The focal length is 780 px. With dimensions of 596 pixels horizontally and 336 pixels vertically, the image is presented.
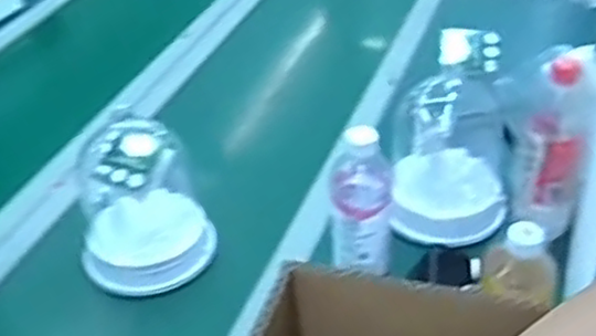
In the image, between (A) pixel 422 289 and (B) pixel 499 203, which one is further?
(B) pixel 499 203

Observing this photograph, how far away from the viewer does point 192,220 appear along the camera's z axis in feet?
3.205

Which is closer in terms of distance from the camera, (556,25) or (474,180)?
(474,180)

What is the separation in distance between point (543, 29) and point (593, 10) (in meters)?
0.123

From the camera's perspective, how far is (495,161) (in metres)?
1.003

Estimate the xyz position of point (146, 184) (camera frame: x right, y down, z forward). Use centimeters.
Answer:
(-16.0, 1.7, 83.0)

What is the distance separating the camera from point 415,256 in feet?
3.162

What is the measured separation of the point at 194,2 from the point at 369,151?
154.2cm

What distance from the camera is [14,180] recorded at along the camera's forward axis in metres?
1.790

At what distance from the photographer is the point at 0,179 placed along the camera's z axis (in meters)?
1.770

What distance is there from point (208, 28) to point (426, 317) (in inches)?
43.18

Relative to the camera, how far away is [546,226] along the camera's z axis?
0.947 m

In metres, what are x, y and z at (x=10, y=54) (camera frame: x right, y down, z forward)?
(-0.642, -0.253, 1.758)

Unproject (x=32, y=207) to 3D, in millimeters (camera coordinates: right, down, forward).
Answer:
(-358, 53, 1063)

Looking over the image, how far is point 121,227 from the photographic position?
94.6cm

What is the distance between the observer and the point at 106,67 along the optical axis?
2.011 metres

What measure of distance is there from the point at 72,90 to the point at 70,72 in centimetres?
4.3

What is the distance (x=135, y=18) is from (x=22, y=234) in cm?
120.8

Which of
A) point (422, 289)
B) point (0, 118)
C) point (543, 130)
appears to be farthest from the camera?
point (0, 118)

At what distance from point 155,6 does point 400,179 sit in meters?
1.362

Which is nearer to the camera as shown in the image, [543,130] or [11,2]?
[543,130]

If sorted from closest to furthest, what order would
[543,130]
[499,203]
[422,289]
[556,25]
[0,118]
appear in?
1. [422,289]
2. [543,130]
3. [499,203]
4. [556,25]
5. [0,118]

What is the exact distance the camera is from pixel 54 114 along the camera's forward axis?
6.228ft
